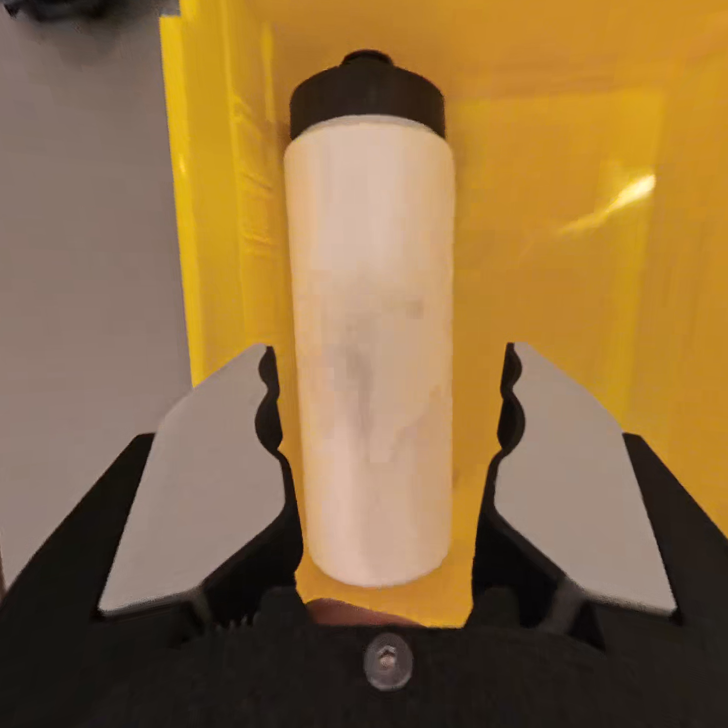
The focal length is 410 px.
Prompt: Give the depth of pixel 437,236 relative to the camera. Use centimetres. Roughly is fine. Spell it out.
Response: Sixteen centimetres

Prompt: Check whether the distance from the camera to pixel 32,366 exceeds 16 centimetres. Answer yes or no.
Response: Yes

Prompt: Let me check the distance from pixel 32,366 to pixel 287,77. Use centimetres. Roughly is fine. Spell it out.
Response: Twenty-six centimetres

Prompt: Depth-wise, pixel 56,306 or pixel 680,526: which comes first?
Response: Pixel 680,526

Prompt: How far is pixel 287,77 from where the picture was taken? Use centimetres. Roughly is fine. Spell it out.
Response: Nineteen centimetres

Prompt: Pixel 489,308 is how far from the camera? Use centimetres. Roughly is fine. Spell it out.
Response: Twenty-one centimetres

